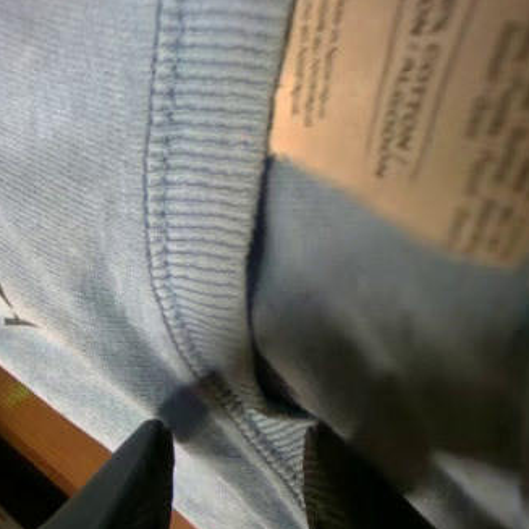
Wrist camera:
Q1. The cloth at [52, 94] stays put; if you carried the small tag at [461, 67] there, would you move it right or left across the image?
A1. Left

Q2. The small tag at [461, 67] is staying where it is; to get the cloth at [52, 94] there, must it go farther from the camera or closer to it?
A2. Closer

